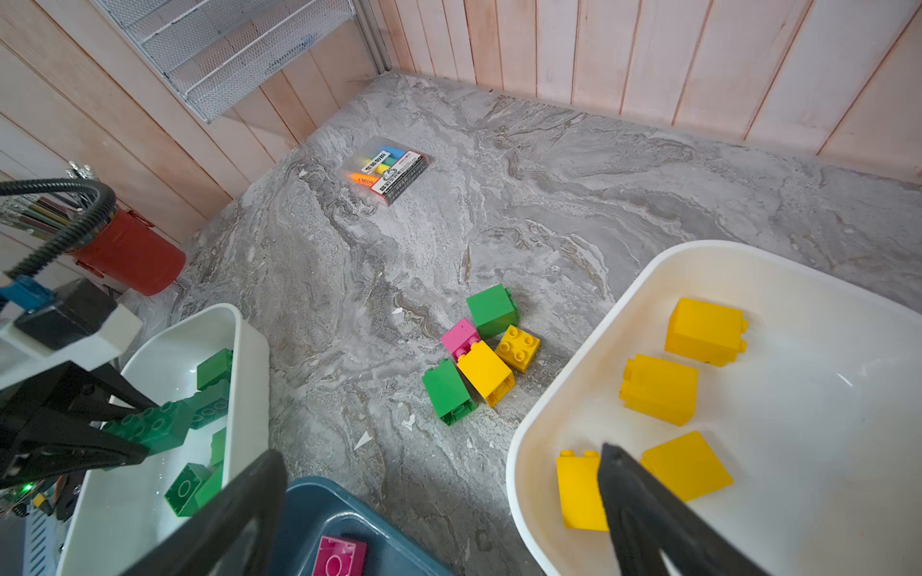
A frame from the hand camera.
1. Starting a slow downward pan at the top of the picture, which would a viewer see before the other: the pink lego seen at (341,555) or the yellow lego seen at (706,327)?
The yellow lego.
2. Which side of the yellow lego seen at (706,327), left or right from the camera's view, is nearer to the yellow brick seen at (516,349) for a hand to reach in?
Left.
3. If a push sent the pink lego seen at (341,555) sliding toward the yellow lego seen at (706,327), which direction would it head from the camera's viewpoint, left or right?
Right.
4. To slide the pink lego seen at (341,555) horizontally in the image until it touches the yellow brick seen at (516,349), which way does the pink lego seen at (341,555) move, right or left?
Right.
